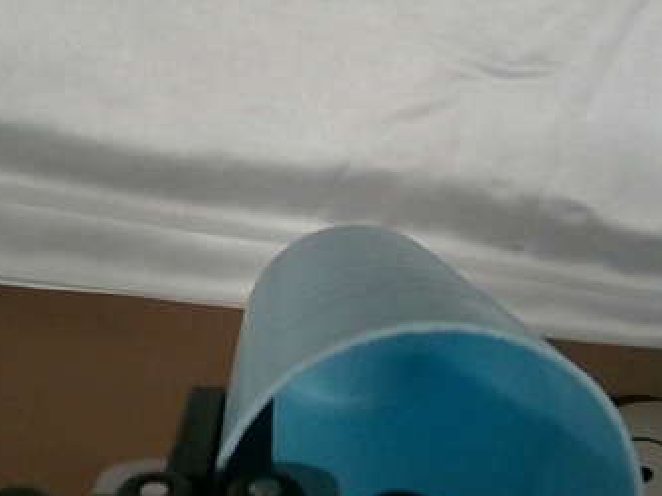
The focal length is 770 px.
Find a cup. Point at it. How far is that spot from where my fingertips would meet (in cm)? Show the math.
Where the fingertips would meet: pixel (228, 454), depth ~ 16.4 cm
Cup: pixel (400, 378), depth ~ 21.8 cm
Ahead = object depth - fingertip depth = 21.8 - 16.4 = 5.4 cm
Right of the fingertips ~ 4.5 cm
Down from the fingertips ~ -0.1 cm
Straight-line distance = sqrt(ahead**2 + right**2 + down**2) = sqrt(5.4**2 + 4.5**2 + (-0.1)**2) = 7.0 cm
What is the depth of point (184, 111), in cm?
34.5
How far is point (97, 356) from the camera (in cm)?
36.6
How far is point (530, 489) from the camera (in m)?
0.162
